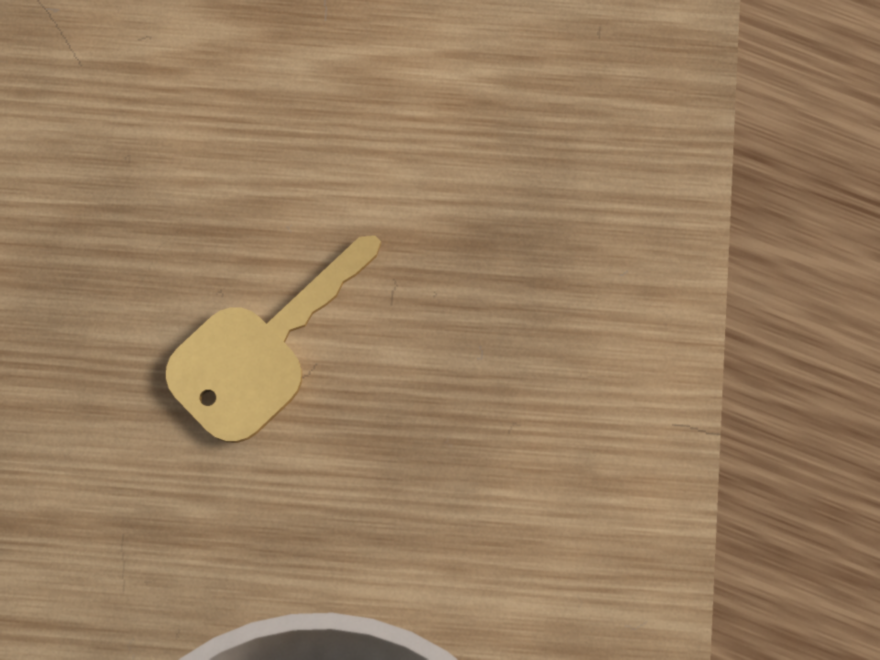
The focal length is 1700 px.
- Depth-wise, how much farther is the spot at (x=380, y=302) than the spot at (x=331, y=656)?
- roughly 60 millimetres
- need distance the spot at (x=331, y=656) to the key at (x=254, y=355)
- roughly 84 millimetres
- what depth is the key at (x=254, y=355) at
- roughly 403 millimetres
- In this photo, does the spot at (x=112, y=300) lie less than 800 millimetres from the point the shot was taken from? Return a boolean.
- true
